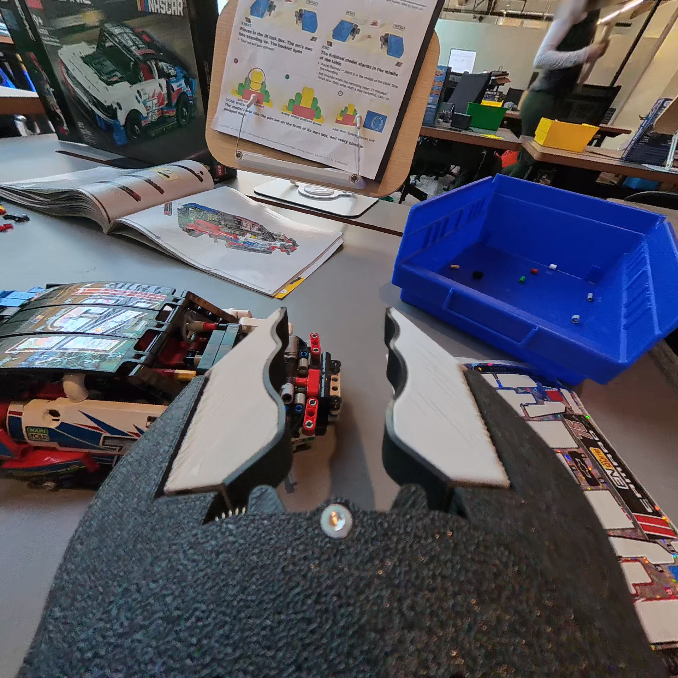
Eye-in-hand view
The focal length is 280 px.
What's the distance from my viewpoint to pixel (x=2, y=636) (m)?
0.117 meters

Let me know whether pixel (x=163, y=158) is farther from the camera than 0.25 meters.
yes

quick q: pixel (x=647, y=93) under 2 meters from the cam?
no

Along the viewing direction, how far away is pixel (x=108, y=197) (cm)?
35.2 centimeters

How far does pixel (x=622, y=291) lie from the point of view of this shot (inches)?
12.0 inches

